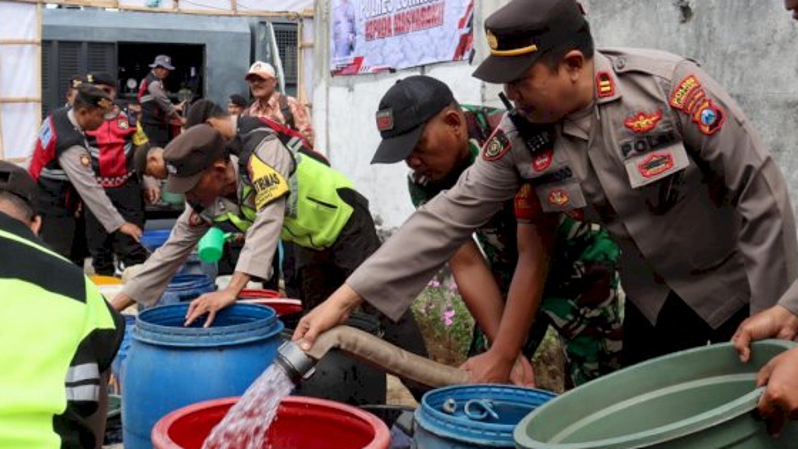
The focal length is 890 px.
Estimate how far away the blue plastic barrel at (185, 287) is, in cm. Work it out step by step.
Endpoints: (161, 295), (215, 288)
Physical size ≈ 27.3 cm
Size in the image = √((215 - 161)² + (295 - 288)²) = 54 px
Distance = focal length · physical size / size in the image = 890 · 27.3 / 54 = 449.9 cm
